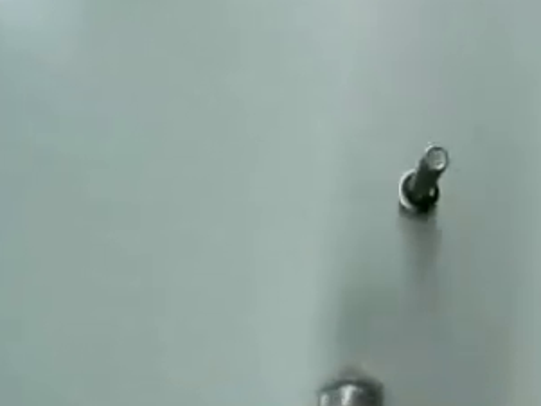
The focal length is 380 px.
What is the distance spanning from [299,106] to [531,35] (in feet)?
0.51

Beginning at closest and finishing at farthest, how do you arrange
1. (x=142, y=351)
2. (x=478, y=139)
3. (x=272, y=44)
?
(x=478, y=139) → (x=142, y=351) → (x=272, y=44)

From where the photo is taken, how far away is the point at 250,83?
0.22 m

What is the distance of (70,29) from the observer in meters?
0.28

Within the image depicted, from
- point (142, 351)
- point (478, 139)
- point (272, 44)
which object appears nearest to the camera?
point (478, 139)

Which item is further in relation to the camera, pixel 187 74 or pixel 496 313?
pixel 187 74

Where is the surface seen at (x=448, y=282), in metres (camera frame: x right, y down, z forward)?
(0.086, 0.037, 0.167)

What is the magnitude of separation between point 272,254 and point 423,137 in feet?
0.32

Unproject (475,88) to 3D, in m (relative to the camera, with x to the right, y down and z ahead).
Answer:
(0.110, -0.068, 0.184)

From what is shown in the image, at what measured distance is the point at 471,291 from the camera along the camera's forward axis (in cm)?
16.3

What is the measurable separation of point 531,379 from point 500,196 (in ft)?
0.32

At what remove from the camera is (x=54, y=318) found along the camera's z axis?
22.3cm

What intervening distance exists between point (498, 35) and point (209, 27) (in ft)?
0.60

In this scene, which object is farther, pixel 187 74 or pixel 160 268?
pixel 187 74

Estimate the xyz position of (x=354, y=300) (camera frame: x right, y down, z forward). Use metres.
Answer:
(0.041, 0.047, 0.177)

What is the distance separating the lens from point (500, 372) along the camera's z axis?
15.0 centimetres

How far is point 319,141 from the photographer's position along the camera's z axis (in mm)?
199

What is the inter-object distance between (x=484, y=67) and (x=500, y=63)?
12mm

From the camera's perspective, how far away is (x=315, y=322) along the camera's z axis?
0.18m

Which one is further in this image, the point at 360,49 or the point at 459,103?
the point at 360,49

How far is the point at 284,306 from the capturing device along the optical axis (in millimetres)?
185

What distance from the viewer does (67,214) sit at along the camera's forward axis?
23.5 centimetres

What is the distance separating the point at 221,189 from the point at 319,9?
12.8 cm
